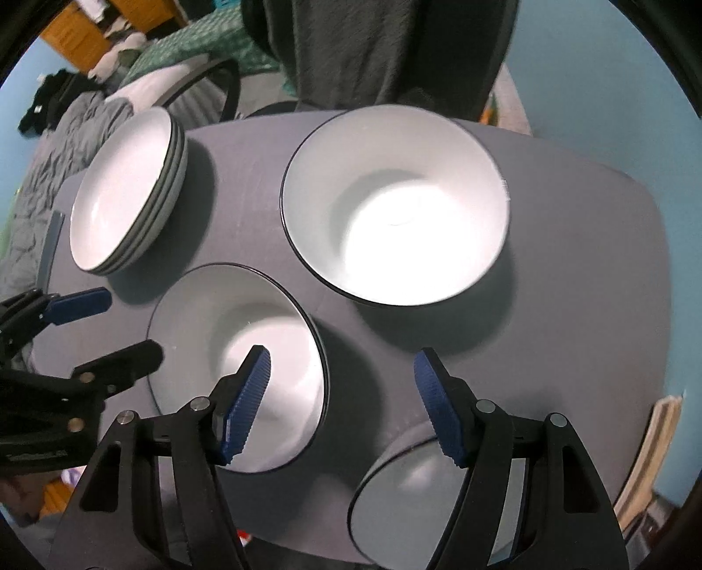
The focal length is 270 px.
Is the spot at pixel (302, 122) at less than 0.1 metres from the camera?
nope
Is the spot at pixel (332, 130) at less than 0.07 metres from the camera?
nope
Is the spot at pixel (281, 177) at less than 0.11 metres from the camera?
nope
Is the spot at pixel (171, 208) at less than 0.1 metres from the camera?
nope
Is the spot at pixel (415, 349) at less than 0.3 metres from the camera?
yep
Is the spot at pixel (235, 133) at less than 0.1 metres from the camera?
nope
